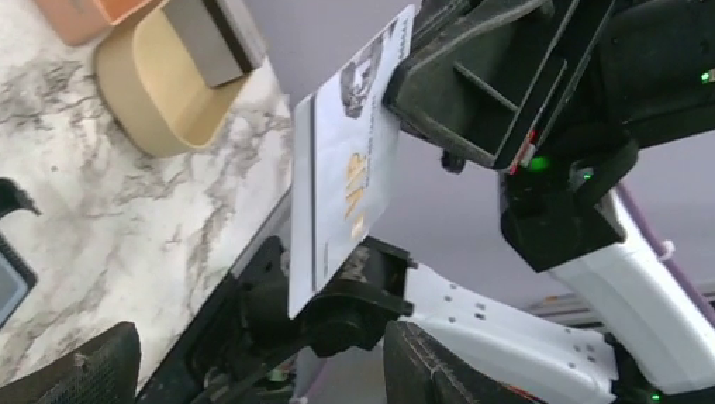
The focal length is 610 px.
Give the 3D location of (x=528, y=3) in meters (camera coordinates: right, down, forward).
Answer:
(0.060, -0.070, 0.232)

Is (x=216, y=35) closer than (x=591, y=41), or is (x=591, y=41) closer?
(x=591, y=41)

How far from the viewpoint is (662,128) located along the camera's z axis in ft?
1.08

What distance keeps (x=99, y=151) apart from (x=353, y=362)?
43.9 centimetres

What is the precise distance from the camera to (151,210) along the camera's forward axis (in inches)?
18.02

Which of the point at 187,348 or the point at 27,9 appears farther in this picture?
the point at 187,348

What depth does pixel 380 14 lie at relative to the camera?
2.308ft

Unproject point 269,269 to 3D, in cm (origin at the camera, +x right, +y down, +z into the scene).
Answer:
(-8.8, 6.7, 59.2)

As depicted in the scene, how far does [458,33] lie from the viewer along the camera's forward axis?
213mm

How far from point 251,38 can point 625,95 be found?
0.33m

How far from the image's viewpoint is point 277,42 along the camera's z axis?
0.74 meters

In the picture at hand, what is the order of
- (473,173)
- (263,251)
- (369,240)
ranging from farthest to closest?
(473,173), (263,251), (369,240)

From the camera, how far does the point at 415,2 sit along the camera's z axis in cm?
68.9

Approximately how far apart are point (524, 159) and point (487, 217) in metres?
0.53

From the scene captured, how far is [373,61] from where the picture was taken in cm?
17.9

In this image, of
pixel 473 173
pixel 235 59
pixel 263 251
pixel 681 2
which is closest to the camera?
pixel 681 2

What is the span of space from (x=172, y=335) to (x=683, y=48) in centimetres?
36.8

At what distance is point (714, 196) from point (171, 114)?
594 mm

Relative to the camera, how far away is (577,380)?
49.8cm

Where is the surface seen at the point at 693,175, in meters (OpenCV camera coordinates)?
(0.364, -0.027, 0.713)

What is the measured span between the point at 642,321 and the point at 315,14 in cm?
47.2

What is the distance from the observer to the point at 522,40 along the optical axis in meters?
0.25

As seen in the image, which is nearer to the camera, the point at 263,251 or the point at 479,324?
the point at 479,324
